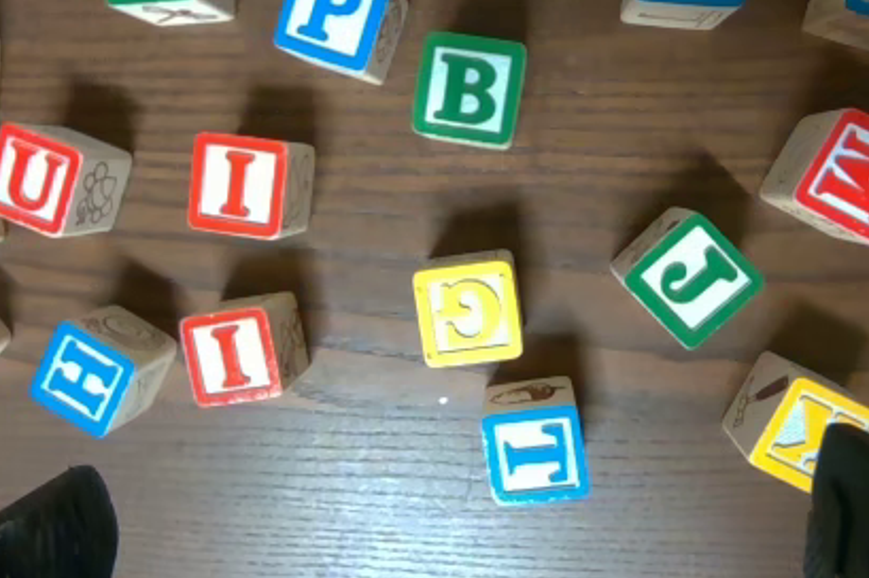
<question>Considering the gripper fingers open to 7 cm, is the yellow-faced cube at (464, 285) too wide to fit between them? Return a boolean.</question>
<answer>false</answer>
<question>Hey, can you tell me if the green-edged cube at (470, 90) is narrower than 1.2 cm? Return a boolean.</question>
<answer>false</answer>
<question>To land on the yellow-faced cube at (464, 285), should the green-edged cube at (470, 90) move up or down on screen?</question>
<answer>down</answer>
